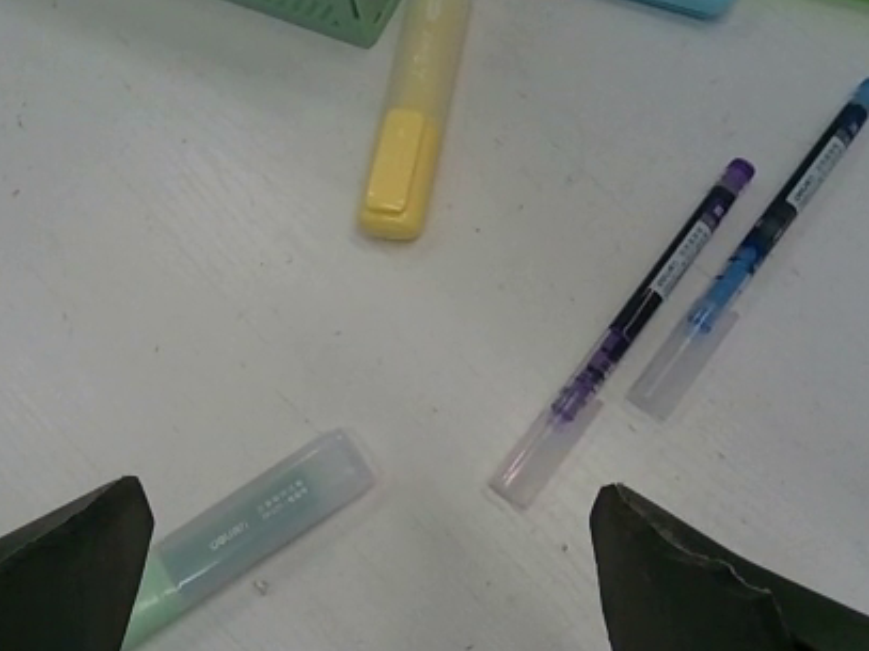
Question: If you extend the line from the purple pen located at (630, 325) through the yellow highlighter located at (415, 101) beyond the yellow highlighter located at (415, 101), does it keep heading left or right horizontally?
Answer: Left.

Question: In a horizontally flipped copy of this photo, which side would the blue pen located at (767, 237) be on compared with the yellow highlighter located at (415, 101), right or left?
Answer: Left.

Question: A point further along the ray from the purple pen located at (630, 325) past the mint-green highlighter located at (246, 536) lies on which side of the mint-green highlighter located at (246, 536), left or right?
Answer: Left.

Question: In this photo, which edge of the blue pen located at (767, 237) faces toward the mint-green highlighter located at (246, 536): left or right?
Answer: Left.

